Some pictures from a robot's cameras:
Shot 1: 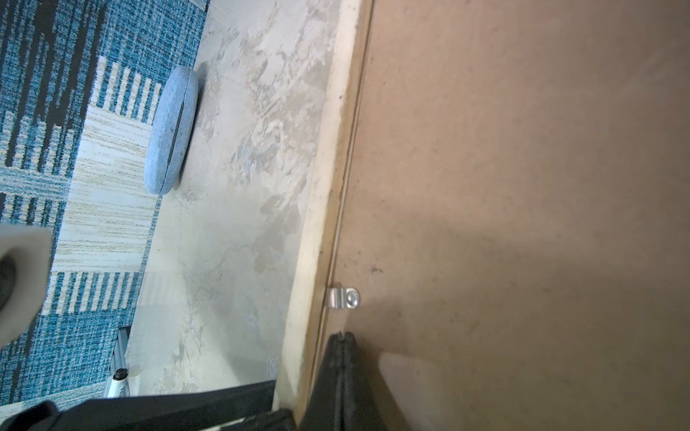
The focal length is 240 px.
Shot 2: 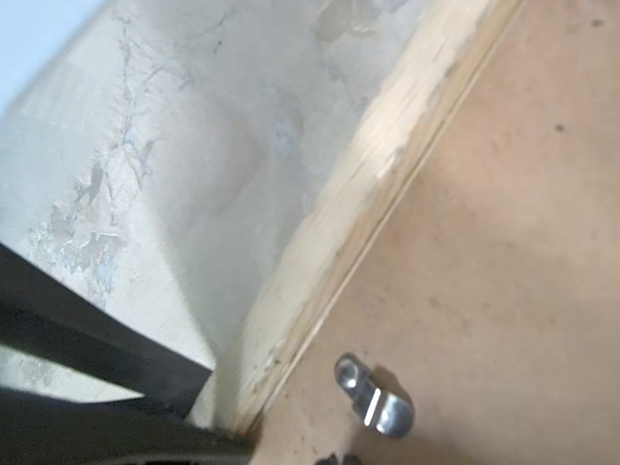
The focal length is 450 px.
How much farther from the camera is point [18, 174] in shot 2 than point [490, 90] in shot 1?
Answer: 10.0 inches
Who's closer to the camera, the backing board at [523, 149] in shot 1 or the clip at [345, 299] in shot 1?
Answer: The backing board
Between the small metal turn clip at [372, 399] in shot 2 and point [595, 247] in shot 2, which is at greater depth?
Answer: The small metal turn clip at [372, 399] in shot 2
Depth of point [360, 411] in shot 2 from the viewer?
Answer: Around 3.9 inches
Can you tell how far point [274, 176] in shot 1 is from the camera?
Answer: Around 6.9 inches
